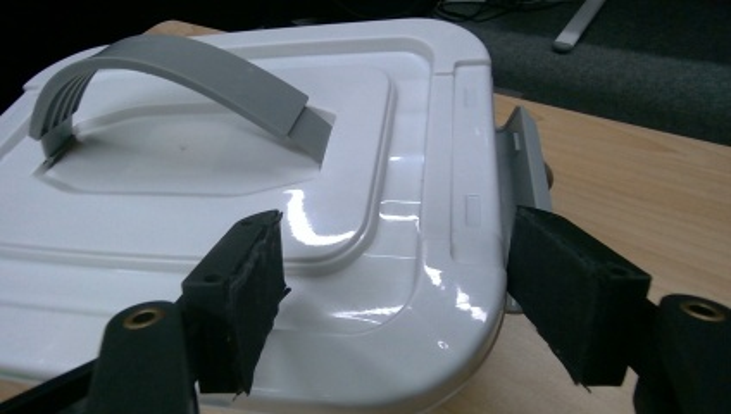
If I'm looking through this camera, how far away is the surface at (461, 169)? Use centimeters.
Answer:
14.1cm
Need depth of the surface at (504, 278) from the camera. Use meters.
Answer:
0.098m
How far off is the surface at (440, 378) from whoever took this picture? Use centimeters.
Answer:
8.4cm
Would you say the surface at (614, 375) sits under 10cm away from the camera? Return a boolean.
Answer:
true
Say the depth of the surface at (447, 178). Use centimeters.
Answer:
13.8cm
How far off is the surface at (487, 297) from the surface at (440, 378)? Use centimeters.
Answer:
2.3cm
